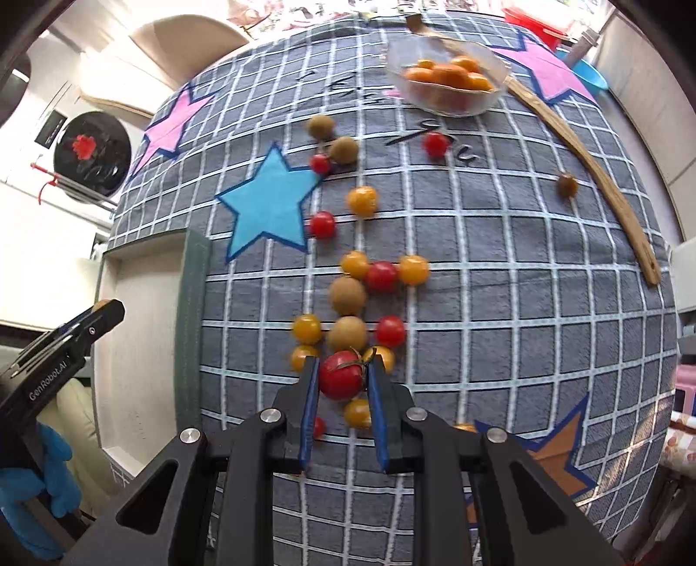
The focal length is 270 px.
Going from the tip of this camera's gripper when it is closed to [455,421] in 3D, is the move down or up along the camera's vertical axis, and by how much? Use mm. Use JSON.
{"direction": "down", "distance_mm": 53}

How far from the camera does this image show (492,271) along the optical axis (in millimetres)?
176

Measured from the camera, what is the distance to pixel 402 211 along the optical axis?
7.92 inches

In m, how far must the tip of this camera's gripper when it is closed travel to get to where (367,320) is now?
0.07

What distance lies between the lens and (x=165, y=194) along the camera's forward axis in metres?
0.29

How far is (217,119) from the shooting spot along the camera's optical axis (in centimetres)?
29.3

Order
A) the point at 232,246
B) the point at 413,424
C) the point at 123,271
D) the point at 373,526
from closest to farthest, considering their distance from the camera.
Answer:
the point at 413,424, the point at 373,526, the point at 232,246, the point at 123,271

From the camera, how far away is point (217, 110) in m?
0.30

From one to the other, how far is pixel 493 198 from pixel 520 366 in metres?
0.13

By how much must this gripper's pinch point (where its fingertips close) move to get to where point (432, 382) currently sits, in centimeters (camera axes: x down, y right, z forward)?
(2.4, 6.3, 4.6)

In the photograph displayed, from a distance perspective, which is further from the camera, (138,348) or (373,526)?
(138,348)

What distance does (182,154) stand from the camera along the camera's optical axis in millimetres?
299

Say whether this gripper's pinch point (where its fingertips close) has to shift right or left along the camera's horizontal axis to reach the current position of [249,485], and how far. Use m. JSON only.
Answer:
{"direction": "left", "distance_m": 0.022}

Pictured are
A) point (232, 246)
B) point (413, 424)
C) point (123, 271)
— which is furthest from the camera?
point (123, 271)

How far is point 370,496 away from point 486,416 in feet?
0.36

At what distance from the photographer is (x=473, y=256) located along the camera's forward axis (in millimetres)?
181

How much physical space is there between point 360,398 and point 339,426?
0.03m

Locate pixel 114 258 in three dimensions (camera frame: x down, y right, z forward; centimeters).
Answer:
(-5.6, -33.5, 28.6)

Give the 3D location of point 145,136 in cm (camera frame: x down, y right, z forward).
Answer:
(-32.9, -40.0, 36.2)

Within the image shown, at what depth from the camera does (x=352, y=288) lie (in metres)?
0.18

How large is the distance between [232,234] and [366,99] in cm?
20.3

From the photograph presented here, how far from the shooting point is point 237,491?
0.04 metres

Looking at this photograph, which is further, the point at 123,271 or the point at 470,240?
the point at 123,271

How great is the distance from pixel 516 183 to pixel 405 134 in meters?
0.11

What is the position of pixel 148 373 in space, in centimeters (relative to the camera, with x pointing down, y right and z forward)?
(9.0, -22.5, 24.3)

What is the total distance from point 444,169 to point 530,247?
0.317ft

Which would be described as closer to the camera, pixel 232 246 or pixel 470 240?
pixel 470 240
